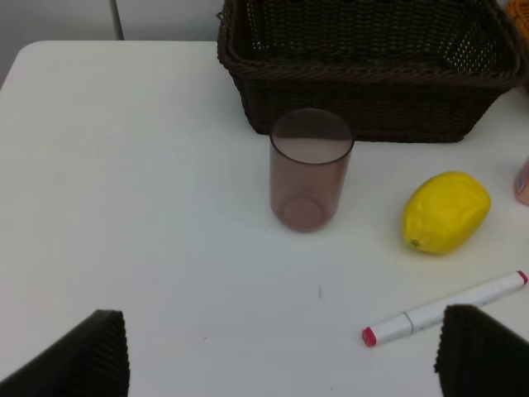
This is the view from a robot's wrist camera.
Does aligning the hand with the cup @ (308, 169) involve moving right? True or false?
True
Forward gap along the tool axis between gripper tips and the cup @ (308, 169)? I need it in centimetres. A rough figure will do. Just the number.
26
